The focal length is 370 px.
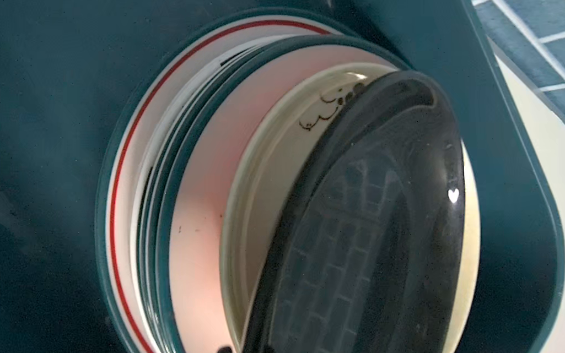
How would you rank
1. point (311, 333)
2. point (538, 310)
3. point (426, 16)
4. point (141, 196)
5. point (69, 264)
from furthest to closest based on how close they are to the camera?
point (538, 310) > point (426, 16) > point (69, 264) > point (141, 196) > point (311, 333)

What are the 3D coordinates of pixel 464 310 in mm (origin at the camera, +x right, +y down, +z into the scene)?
(89, 61, 199)

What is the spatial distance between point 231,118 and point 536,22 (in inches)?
11.89

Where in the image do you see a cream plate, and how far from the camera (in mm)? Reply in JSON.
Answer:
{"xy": [278, 152], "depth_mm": 144}

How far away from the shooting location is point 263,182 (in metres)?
0.141

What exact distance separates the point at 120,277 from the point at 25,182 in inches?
2.49

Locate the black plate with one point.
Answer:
(369, 255)

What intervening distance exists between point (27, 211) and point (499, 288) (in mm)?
263

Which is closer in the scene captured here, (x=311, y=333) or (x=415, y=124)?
(x=311, y=333)

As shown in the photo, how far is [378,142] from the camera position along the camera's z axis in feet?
0.448

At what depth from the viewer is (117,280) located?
146 mm

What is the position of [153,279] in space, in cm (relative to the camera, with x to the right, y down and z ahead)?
(-5.0, 3.6, 13.9)

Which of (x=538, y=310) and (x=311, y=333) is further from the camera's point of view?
(x=538, y=310)

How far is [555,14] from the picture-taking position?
12.09 inches

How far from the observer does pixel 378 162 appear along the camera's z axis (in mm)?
140

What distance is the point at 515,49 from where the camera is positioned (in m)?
0.356

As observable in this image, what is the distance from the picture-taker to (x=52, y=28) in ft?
0.525

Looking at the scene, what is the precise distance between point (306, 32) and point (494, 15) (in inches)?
8.98

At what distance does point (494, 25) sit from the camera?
337 millimetres
